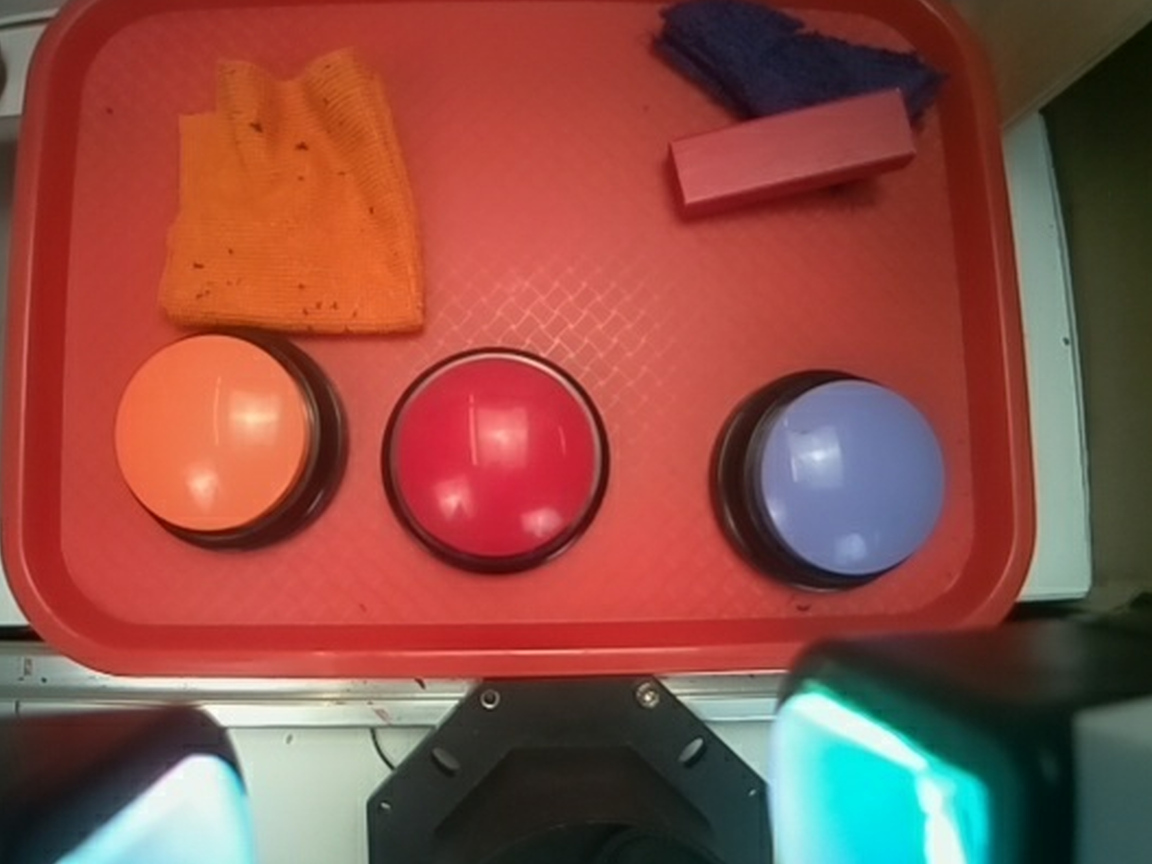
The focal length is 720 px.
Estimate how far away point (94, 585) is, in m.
0.294
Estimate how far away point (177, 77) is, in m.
0.309
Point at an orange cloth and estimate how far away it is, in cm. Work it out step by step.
Position in the image: (295, 201)
Edge pixels: (292, 77), (292, 332)
Apparent size = 332 - 77 = 255 px
Real size ~ 11.0 cm
Depth = focal length * real size / apparent size = 720 * 11.0 / 255 = 31.1 cm
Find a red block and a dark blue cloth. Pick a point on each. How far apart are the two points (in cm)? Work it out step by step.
Red block: pixel (795, 153), depth ~ 28.4 cm
Dark blue cloth: pixel (790, 57), depth ~ 29.3 cm
Offset in the image plane ~ 4.7 cm
Depth offset = 29.3 - 28.4 = 0.9 cm
Distance = sqrt(offset in the image plane**2 + depth offset**2) = sqrt(4.7**2 + 0.9**2) = 4.8 cm
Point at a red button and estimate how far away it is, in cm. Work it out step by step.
Position in the image: (496, 454)
Edge pixels: (418, 382), (574, 538)
Apparent size = sqrt((574 - 418)**2 + (538 - 382)**2) = 221 px
Real size ~ 8.2 cm
Depth = focal length * real size / apparent size = 720 * 8.2 / 221 = 26.7 cm
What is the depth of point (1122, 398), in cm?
28.7
